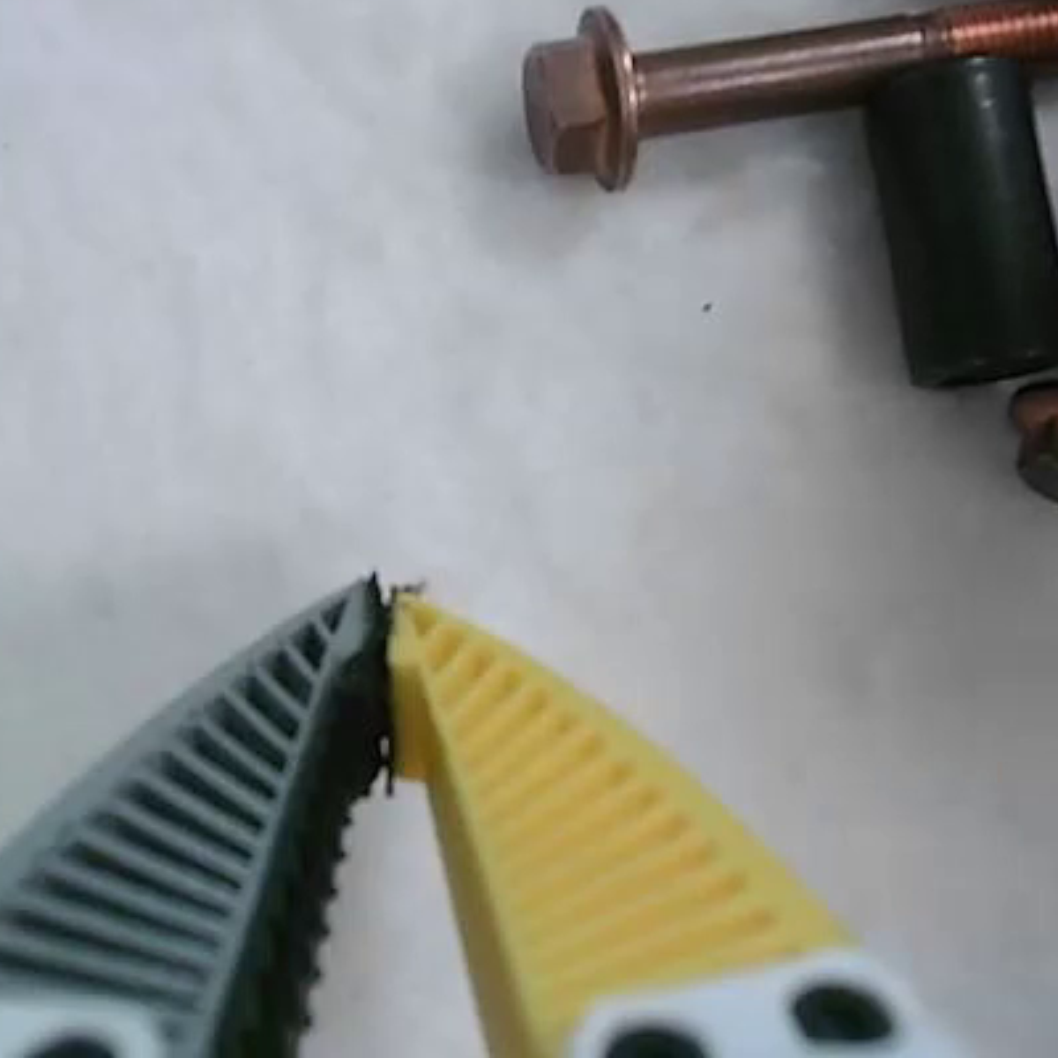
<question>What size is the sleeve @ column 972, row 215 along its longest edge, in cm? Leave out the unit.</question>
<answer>4.1</answer>
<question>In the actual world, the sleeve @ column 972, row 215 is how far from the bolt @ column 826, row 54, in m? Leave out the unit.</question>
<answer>0.028</answer>
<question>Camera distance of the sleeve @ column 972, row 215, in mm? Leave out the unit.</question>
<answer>148</answer>
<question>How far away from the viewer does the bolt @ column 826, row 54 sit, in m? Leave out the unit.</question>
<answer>0.155</answer>
